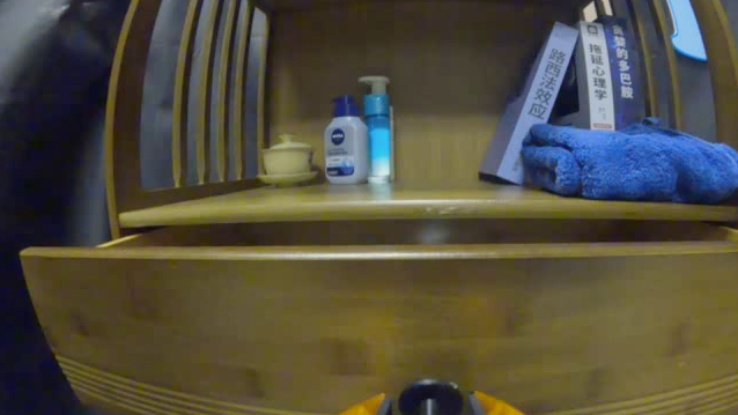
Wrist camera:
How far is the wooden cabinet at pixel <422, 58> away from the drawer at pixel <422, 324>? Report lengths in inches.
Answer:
22.3
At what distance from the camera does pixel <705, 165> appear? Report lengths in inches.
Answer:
7.9
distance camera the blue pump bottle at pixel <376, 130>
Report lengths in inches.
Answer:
21.3
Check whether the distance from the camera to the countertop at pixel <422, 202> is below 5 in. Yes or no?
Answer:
no
